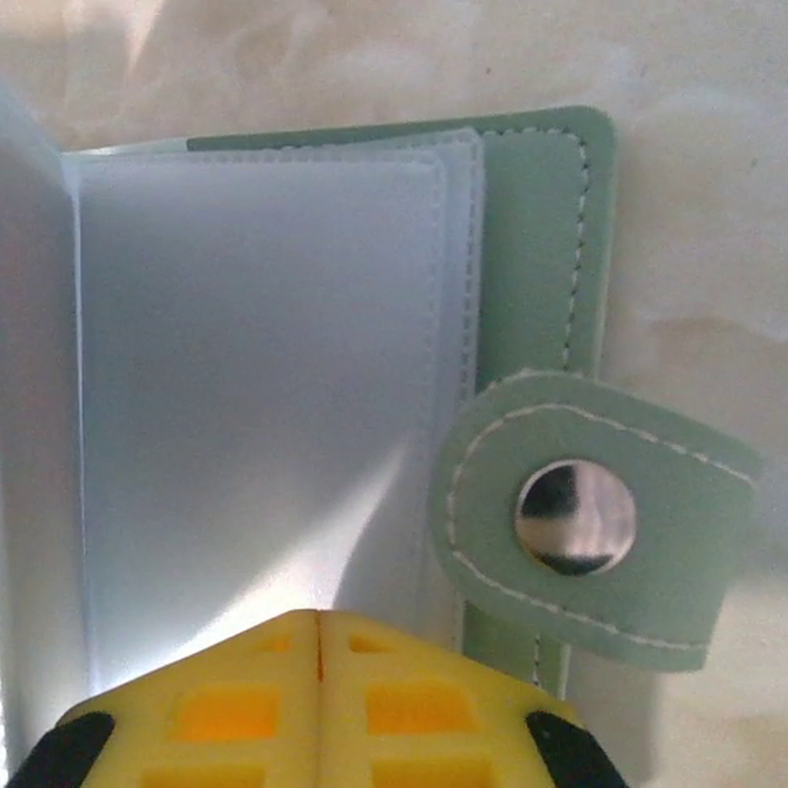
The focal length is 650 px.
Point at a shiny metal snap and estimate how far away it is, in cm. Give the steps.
Location: (575, 514)
Edge pixels: (514, 517), (636, 517)
Apparent size = 636 - 514 = 122 px
Physical size ≈ 1.4 cm
Distance from the camera = focal length * physical size / apparent size = 650 * 1.4 / 122 = 7.5 cm
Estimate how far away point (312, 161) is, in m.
0.088
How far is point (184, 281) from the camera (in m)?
0.094
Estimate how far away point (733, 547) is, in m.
0.075
